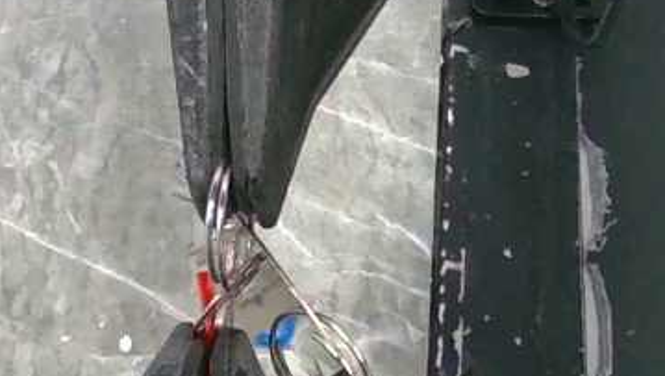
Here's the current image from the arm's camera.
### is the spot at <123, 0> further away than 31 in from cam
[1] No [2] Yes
[1]

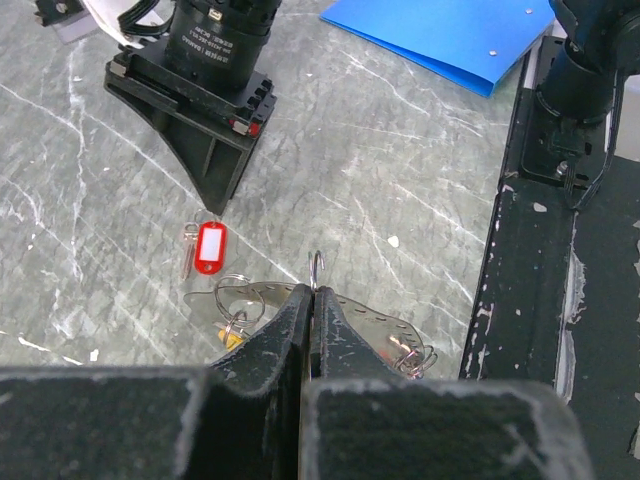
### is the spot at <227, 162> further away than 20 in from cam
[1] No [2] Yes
[1]

